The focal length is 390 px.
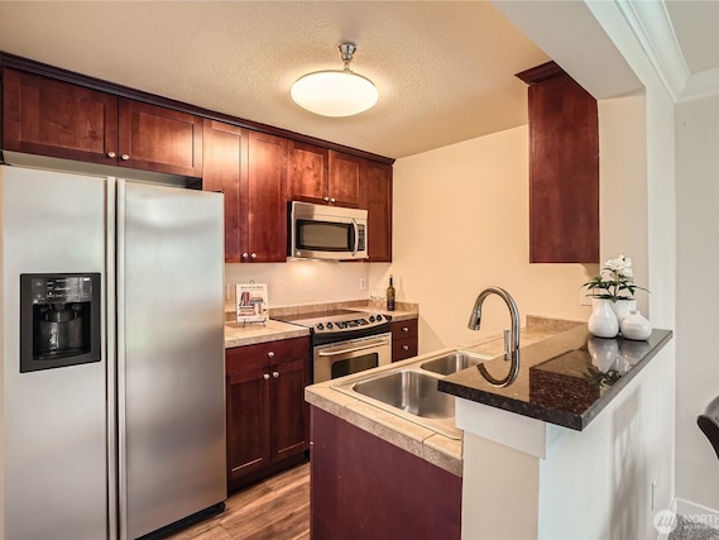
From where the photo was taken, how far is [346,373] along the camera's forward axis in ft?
9.27

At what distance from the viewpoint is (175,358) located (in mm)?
1972

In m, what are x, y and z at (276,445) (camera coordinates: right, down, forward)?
(-0.53, 1.12, 2.52)

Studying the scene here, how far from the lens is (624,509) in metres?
1.38

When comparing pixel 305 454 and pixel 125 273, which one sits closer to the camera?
pixel 125 273

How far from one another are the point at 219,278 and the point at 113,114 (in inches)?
42.5

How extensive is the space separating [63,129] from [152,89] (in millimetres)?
491

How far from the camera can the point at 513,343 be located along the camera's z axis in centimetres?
141

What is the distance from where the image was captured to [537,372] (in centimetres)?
104

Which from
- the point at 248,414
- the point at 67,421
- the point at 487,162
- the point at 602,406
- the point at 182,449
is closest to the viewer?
the point at 602,406

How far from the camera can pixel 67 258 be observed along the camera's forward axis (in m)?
1.69

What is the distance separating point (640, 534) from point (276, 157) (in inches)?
114

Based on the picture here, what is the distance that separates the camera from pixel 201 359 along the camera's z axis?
2057mm

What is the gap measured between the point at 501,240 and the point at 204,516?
8.45ft

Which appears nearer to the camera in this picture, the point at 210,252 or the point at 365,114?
the point at 210,252

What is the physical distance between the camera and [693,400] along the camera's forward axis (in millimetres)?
2008

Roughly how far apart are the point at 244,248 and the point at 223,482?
143cm

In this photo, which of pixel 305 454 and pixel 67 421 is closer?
pixel 67 421

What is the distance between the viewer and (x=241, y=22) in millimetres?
1576

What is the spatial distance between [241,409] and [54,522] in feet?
3.03

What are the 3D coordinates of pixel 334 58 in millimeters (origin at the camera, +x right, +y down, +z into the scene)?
(-119, -1000, 1862)

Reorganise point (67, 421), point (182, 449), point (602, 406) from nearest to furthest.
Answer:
point (602, 406), point (67, 421), point (182, 449)

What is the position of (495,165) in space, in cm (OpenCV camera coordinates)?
(103, -79, 293)
